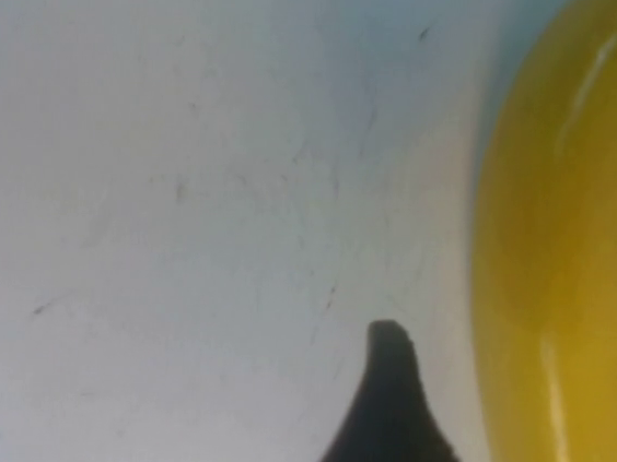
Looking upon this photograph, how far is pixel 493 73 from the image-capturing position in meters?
0.183

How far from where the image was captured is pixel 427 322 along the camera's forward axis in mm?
184

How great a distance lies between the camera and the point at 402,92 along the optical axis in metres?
0.182

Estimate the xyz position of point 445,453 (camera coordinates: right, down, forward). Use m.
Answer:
(0.016, 0.025, 0.075)

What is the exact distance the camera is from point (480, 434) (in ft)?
0.613

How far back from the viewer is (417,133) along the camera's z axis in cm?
18.2

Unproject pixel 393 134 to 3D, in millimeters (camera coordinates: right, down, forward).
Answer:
(23, -26, 182)

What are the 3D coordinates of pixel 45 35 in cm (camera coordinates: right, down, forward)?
(-6.8, -5.1, 17.4)

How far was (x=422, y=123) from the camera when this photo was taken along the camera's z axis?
18.2 cm

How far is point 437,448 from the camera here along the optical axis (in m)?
0.076

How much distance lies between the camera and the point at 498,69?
0.602 feet

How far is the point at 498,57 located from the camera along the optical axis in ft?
0.602

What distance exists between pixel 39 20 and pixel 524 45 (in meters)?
0.129
